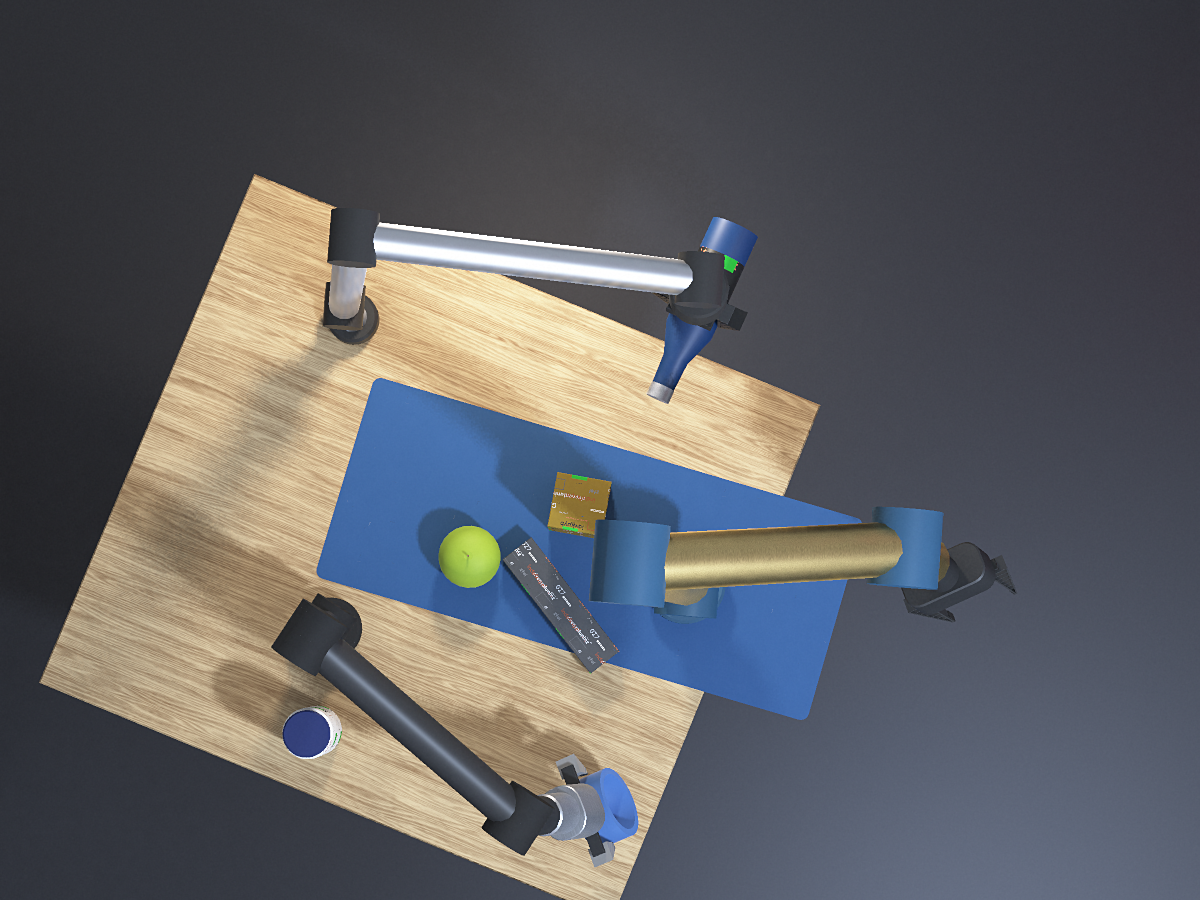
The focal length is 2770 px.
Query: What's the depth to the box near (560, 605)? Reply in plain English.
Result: That's 367 cm.
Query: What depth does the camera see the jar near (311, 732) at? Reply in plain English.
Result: It's 355 cm away.
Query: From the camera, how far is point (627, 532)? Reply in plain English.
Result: I'd estimate 295 cm.
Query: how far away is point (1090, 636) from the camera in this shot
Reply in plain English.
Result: Roughly 449 cm from the viewpoint.
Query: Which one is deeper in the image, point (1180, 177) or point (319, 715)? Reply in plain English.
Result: I'd go with point (1180, 177).
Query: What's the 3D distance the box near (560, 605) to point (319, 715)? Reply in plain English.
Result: My estimate is 36 cm.
